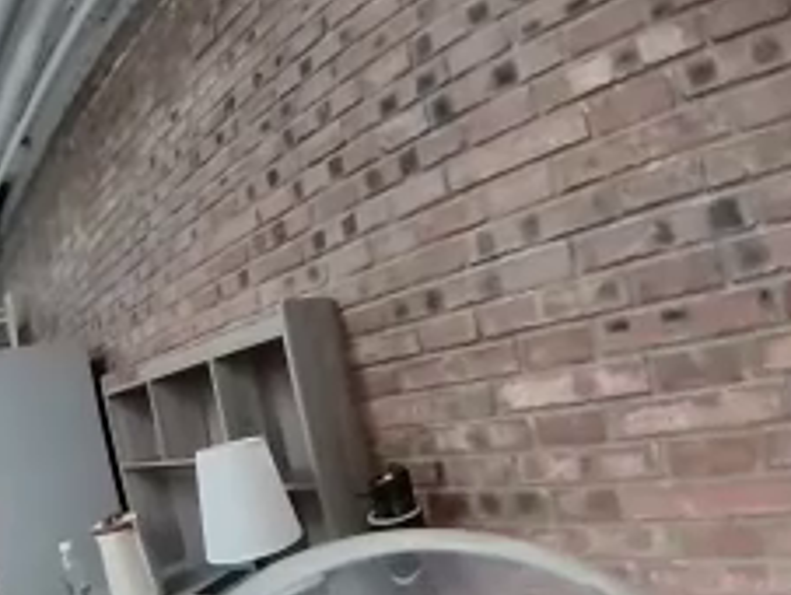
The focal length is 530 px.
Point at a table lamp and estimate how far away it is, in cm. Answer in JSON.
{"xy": [250, 526], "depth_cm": 75.9}
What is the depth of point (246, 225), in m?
1.164
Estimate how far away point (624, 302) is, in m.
0.676
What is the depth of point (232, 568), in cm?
129.1
